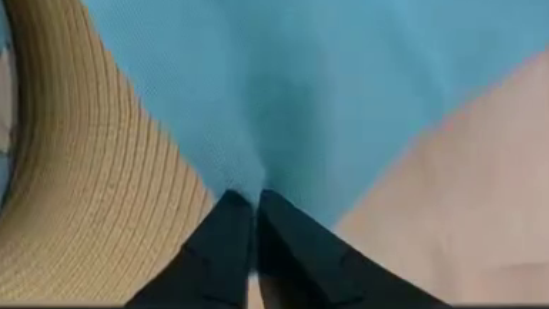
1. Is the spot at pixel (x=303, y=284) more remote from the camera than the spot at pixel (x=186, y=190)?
no
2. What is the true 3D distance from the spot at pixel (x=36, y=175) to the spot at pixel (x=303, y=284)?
around 183 mm
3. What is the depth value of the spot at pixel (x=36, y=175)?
around 210 mm
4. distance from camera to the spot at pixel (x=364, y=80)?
around 181 mm
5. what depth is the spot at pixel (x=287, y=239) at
around 81 mm
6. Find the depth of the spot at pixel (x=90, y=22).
around 194 mm
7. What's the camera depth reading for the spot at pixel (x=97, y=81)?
around 199 mm
